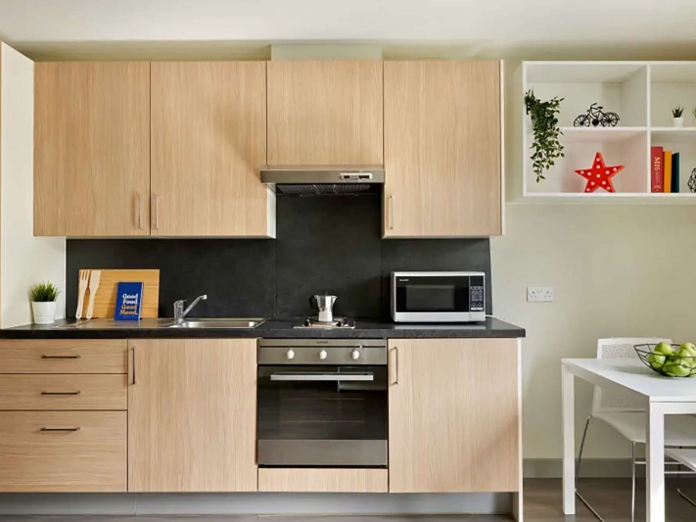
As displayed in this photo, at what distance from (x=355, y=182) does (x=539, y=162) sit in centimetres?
104

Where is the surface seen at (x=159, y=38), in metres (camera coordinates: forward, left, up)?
(3.05, 1.04, 1.22)

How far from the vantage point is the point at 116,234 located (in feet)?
9.58

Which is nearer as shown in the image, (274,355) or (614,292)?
(274,355)

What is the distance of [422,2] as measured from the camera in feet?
8.61

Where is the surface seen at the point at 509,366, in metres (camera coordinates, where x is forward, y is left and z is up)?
(2.63, -0.77, -0.51)

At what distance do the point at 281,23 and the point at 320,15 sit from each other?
0.74ft

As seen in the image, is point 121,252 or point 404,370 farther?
point 121,252

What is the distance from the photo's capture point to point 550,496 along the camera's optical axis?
2974 millimetres

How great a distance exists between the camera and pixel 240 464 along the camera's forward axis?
2650 mm

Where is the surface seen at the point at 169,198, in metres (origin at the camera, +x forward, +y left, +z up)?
(2.90, 0.93, 0.33)

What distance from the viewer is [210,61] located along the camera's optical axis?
316 centimetres

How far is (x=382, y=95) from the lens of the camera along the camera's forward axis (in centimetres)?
288

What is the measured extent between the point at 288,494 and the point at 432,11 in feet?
8.25

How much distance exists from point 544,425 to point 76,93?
3.21 m

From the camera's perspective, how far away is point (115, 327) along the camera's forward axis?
271cm

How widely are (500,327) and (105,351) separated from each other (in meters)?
1.92

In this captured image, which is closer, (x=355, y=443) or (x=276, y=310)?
(x=355, y=443)

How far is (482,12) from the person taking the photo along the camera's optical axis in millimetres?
2738

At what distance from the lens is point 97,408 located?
2.65 m

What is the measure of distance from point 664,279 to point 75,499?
3.48m
